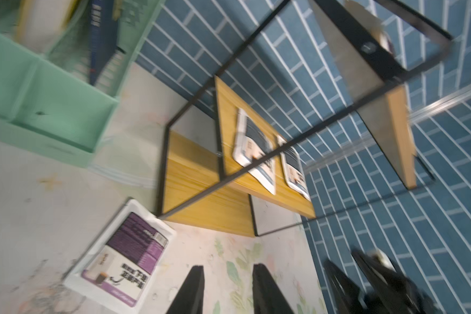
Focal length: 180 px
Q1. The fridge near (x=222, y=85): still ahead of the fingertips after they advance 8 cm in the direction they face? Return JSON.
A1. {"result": null}

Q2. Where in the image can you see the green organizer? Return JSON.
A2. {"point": [45, 103]}

